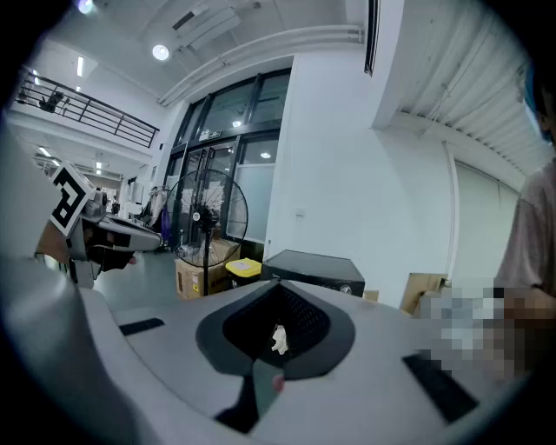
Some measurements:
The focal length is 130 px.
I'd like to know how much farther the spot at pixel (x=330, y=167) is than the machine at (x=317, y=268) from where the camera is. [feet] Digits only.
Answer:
2.0
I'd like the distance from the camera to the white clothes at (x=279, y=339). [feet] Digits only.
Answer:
2.2
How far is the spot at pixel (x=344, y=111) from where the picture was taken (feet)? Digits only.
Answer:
4.2
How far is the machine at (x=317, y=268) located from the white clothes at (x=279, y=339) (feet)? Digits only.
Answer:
1.7
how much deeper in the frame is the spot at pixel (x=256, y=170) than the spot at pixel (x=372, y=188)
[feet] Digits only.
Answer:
2.8
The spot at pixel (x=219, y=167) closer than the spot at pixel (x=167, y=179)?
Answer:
Yes
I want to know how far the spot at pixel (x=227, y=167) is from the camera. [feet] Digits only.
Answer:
7.5
